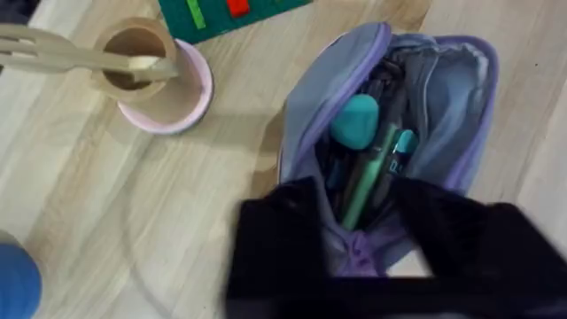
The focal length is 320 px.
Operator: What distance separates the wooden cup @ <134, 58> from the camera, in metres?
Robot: The camera is separated from the wooden cup @ <134, 58> by 0.219 meters.
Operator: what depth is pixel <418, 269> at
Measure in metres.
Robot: Pixel <418, 269> has a depth from the camera of 0.274 meters.
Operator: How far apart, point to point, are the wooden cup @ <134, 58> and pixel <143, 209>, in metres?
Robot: A straight line from the wooden cup @ <134, 58> to pixel <143, 209> would be 0.125 meters long.
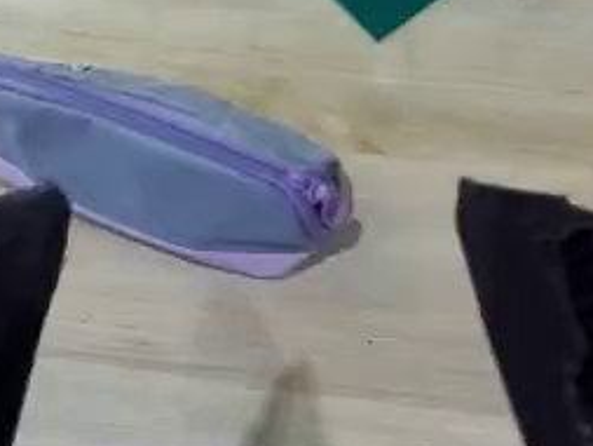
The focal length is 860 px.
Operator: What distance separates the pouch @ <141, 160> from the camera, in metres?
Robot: The camera is separated from the pouch @ <141, 160> by 0.413 meters.
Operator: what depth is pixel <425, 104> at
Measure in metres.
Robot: Pixel <425, 104> has a depth from the camera of 0.506 meters.
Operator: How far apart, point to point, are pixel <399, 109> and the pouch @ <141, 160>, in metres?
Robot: A straight line from pixel <399, 109> to the pouch @ <141, 160> would be 0.168 meters long.
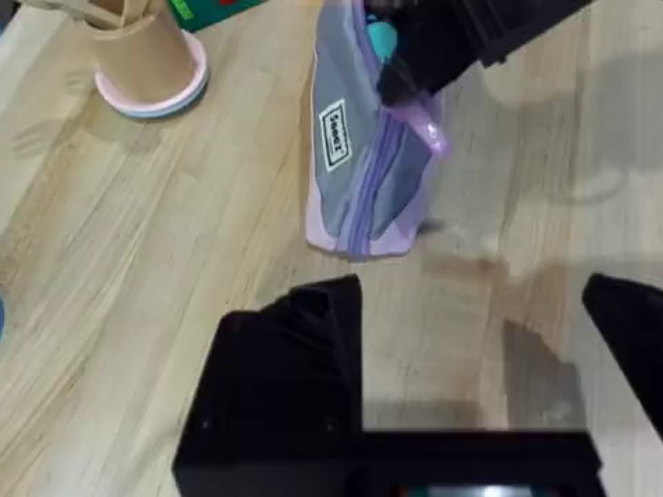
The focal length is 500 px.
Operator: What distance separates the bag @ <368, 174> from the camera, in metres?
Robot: The camera is separated from the bag @ <368, 174> by 0.265 meters.
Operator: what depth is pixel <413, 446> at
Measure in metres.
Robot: Pixel <413, 446> has a depth from the camera of 0.129 meters.
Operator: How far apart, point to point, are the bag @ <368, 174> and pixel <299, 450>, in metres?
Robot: A straight line from the bag @ <368, 174> to pixel <299, 450> would be 0.163 meters long.
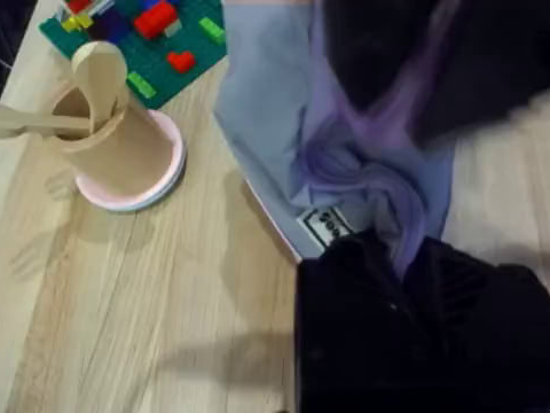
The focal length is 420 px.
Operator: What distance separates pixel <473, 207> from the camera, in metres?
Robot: The camera is separated from pixel <473, 207> by 0.261 meters.
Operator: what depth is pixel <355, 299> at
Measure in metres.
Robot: Pixel <355, 299> has a depth from the camera of 0.128 meters.
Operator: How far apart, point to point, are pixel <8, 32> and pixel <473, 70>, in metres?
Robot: A straight line from pixel <8, 32> to pixel <473, 70> would be 2.056 meters long.
